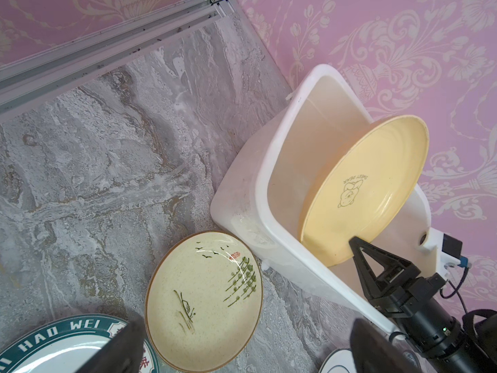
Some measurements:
In the left-right direction, how far is the cream plate @ x=362, y=188 from the fingers (cm)? Right 16.5 centimeters.
If the end effector travels 10 centimeters straight along where it's pointed, does it stop short of the cream plate @ x=362, y=188? True or false? True.
